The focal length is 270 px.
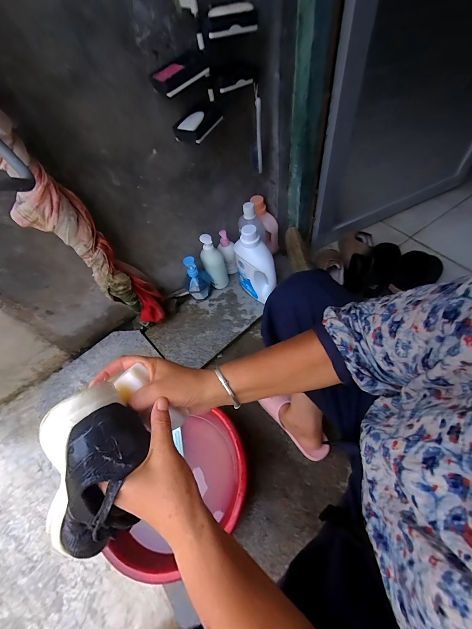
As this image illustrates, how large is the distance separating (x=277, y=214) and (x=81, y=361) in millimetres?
870

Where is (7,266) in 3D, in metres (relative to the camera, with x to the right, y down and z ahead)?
(-0.566, -0.119, 0.669)

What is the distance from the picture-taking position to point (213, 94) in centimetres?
64.3

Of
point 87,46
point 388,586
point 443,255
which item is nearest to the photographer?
point 388,586

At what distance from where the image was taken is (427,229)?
116.2cm

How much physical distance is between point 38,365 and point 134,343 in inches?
12.65

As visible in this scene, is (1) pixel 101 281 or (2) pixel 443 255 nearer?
(1) pixel 101 281

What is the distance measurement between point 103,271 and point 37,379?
1.731ft

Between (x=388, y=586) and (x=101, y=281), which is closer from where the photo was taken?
(x=388, y=586)

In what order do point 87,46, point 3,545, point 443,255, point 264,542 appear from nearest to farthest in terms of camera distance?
point 87,46
point 264,542
point 3,545
point 443,255

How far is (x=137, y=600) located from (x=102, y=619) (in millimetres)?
90

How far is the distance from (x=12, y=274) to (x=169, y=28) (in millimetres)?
670

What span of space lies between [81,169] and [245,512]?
918mm

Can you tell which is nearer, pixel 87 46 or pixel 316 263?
pixel 87 46

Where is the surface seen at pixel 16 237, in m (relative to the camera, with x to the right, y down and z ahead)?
(-0.517, -0.181, 0.637)

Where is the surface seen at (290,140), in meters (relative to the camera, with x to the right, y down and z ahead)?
(0.156, -0.505, 0.781)

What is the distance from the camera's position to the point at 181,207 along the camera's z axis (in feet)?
2.786

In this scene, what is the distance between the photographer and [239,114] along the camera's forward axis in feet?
2.357

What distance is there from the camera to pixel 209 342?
923 mm

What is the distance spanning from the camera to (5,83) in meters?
0.490

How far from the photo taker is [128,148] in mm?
656

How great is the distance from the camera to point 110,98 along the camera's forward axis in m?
0.573

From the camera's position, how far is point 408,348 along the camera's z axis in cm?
27.5
